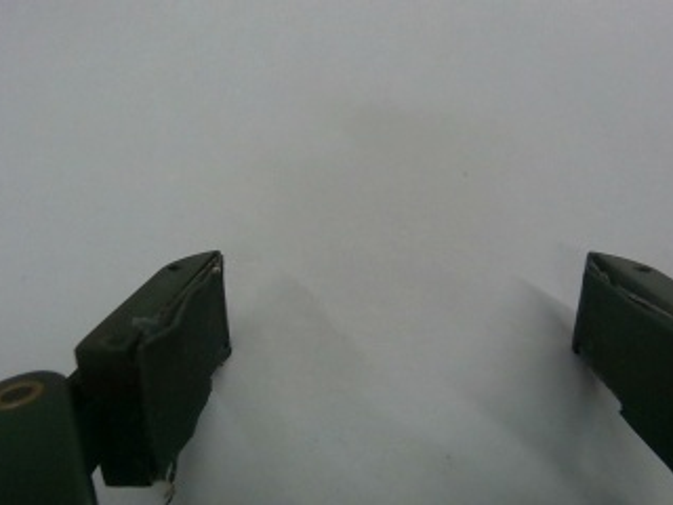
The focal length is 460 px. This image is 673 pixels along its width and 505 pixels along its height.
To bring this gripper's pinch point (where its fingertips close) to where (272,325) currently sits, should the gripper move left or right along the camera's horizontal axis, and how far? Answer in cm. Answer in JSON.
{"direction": "left", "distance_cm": 3.0}

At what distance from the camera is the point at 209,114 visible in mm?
142

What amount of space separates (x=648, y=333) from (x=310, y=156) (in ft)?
0.311

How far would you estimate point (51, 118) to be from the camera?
0.144 metres

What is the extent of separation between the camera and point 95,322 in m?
0.111

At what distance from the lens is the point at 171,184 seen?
0.130 m

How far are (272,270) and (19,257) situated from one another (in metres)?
0.065

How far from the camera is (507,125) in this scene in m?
0.135

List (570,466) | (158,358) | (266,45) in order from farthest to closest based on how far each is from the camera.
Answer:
1. (266,45)
2. (570,466)
3. (158,358)

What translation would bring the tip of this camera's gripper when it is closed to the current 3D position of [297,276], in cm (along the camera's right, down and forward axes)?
(-2.5, 0.0, 0.3)

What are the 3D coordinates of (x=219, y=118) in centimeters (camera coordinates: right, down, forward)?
(-3.5, -4.1, 14.1)

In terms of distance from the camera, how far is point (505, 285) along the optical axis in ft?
0.363

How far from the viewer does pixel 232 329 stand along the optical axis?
0.358 ft

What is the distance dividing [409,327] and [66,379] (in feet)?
0.227

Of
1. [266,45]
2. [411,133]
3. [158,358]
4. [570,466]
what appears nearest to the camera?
[158,358]

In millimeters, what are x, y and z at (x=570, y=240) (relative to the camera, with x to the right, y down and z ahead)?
(61, -3, 115)

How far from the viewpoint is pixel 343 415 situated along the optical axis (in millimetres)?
99

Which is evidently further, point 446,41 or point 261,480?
point 446,41

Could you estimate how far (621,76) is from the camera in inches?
5.64

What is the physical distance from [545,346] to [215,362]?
0.073 meters

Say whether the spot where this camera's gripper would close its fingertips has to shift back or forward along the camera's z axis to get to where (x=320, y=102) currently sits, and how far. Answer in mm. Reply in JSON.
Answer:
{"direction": "forward", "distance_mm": 31}

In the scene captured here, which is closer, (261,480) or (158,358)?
(158,358)

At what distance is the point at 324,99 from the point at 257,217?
1.83 inches

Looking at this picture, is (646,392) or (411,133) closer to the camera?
(646,392)

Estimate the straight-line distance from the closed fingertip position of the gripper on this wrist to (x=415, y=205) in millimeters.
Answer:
23

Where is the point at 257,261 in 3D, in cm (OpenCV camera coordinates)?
(-2.0, 0.2, 11.7)

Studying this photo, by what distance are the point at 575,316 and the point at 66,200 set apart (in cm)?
13.6
